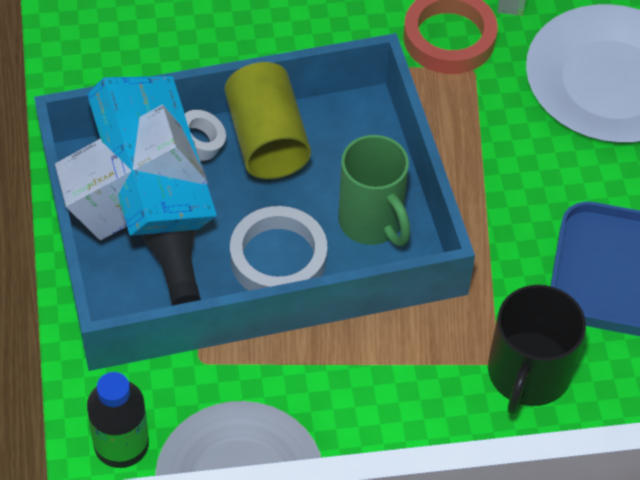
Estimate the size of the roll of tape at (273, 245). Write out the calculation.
Actual span: about 10.1 cm
Edges: (230, 254), (324, 236)
Span in pixels = sqrt((324 - 230)^2 + (254 - 236)^2) = 96 px
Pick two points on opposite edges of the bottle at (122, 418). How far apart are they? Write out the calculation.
Actual span: about 5.3 cm
Edges: (89, 423), (145, 416)
Span in pixels = sqrt((145 - 89)^2 + (423 - 416)^2) = 56 px
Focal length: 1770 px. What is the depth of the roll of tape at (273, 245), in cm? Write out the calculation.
Depth = focal length * actual span / span in pixels = 1770 * 10.1 / 96 = 186.2 cm
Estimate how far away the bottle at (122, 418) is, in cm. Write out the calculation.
Depth = focal length * actual span / span in pixels = 1770 * 5.3 / 56 = 167.5 cm
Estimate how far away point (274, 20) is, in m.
2.05
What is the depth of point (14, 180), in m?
3.06
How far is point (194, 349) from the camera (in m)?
1.80
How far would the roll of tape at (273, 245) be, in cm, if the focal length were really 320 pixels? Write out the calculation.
Depth = focal length * actual span / span in pixels = 320 * 10.1 / 96 = 33.7 cm
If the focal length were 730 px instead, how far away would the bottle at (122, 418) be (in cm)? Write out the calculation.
Depth = focal length * actual span / span in pixels = 730 * 5.3 / 56 = 69.1 cm
